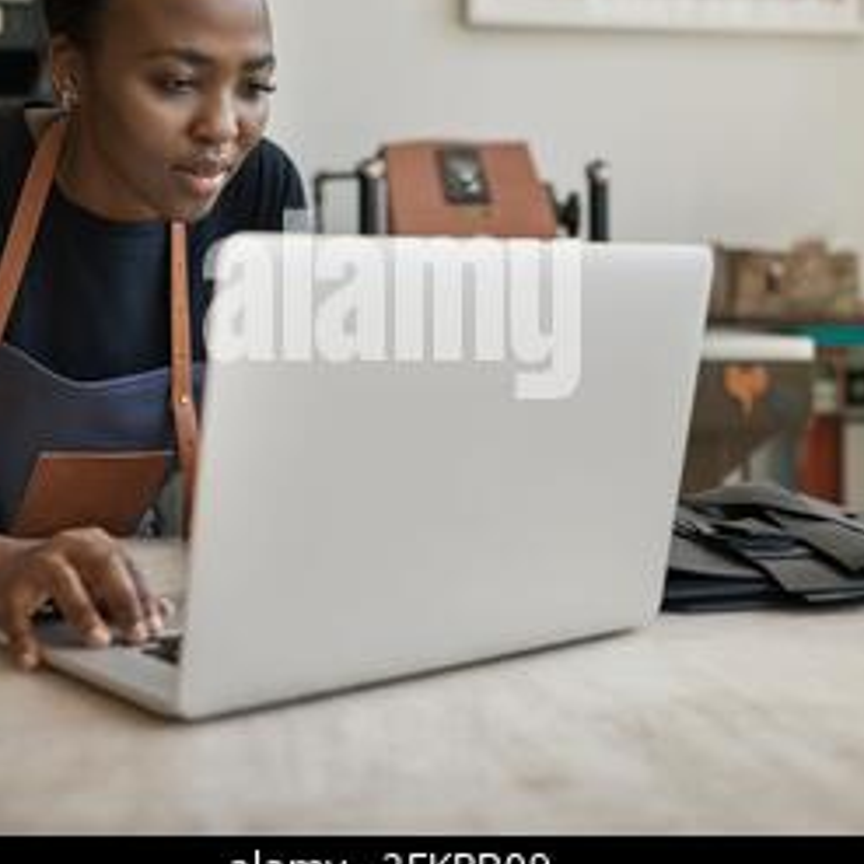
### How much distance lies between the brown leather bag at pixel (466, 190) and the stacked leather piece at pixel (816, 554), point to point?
5.7 feet

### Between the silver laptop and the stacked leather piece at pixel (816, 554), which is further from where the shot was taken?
the stacked leather piece

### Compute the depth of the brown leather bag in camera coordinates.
11.1 feet

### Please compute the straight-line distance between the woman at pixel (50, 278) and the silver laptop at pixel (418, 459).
2.4 feet

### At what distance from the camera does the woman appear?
6.7 feet

